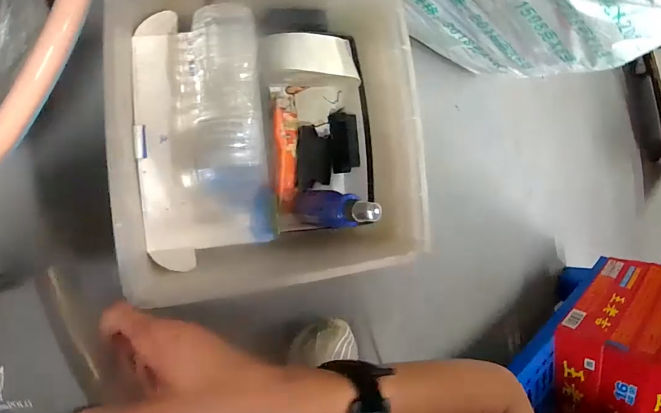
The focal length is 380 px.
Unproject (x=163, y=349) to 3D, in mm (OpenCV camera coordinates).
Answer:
(-98, 87, 198)

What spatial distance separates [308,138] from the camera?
46.8 centimetres

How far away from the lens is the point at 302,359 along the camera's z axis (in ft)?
1.67

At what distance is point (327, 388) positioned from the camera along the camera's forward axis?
0.22 meters

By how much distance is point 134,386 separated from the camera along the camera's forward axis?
182 mm

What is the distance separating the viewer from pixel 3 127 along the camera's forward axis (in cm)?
21.1

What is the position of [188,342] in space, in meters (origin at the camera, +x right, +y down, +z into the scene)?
(-0.085, 0.085, 0.209)

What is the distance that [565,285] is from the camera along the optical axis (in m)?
0.81

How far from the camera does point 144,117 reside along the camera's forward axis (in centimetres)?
34.4

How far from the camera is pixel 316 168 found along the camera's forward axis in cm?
47.1

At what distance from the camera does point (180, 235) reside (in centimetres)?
36.1
